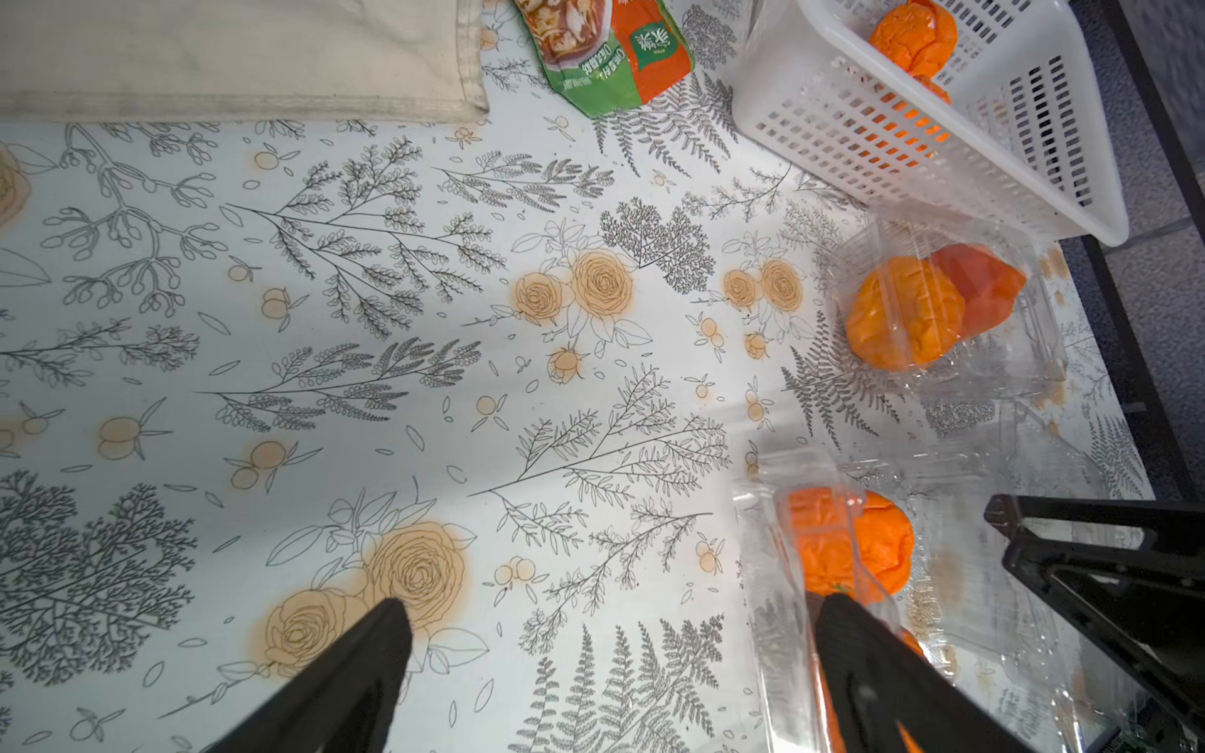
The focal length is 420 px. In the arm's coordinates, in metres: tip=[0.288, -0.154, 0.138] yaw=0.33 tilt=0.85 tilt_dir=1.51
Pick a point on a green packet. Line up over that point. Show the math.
Green packet: at (605, 59)
Going straight down, the gripper lands at: (507, 561)
Error right in the picture ≈ 0.041 m
Error up in the picture ≈ 0.295 m
Picture right, in the arm's axes = (cos(yaw), sin(yaw)) = (cos(0.33), sin(0.33)) = (0.946, 0.324)
Picture up, in the arm's axes = (-sin(yaw), cos(yaw)) = (-0.324, 0.946)
Move = error right × picture right + error up × picture up = 0.041 × (0.946, 0.324) + 0.295 × (-0.324, 0.946) = (-0.057, 0.292) m
Goal = tip + move = (0.288, -0.154) + (-0.057, 0.292) = (0.231, 0.138) m
Length of the move = √((-0.057)² + 0.292²) = 0.298 m
Lined up already (within 0.02 m)? 0.298 ≥ 0.02, so no
